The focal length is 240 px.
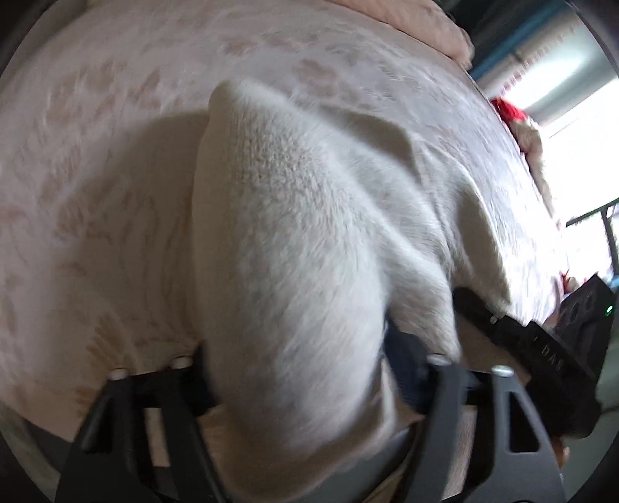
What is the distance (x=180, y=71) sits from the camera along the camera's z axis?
17.8 centimetres

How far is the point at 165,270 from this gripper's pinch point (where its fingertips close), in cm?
9.4

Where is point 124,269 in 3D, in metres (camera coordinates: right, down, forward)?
(-0.120, 0.011, 0.121)

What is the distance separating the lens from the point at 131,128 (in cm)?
14.4

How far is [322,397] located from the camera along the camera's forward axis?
0.238 ft

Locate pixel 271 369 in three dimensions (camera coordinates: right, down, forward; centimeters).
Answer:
(-1.2, 3.8, 7.0)

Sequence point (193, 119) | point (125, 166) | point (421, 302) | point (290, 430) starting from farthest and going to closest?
point (193, 119), point (125, 166), point (421, 302), point (290, 430)

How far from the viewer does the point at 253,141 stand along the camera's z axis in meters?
0.10

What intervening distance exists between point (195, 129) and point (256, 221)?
0.480 ft

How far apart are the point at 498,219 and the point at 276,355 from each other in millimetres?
451

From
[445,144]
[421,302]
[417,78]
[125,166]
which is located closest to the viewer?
[421,302]

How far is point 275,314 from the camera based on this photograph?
75 millimetres

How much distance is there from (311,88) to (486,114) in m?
0.84

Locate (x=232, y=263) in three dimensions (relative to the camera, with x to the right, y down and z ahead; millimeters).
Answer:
(-26, 4, 80)

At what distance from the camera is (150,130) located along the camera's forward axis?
0.15 metres

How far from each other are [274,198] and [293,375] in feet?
0.21

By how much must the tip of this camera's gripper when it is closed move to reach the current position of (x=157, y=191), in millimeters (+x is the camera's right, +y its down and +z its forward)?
(-109, -78, 12)

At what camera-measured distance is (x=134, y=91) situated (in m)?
0.15

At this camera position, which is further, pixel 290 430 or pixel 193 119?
pixel 193 119

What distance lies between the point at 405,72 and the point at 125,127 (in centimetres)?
52.5

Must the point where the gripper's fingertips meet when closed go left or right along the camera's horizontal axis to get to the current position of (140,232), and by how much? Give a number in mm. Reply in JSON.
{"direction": "left", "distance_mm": 113}

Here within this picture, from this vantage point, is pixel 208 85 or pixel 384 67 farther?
pixel 384 67

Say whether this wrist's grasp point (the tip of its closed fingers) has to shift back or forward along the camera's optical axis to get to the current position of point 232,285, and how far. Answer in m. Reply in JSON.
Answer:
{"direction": "back", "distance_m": 0.053}

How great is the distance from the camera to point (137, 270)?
0.407 ft

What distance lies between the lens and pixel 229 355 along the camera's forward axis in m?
0.07

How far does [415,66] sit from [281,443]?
28.56 inches

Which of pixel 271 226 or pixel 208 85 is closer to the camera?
pixel 271 226
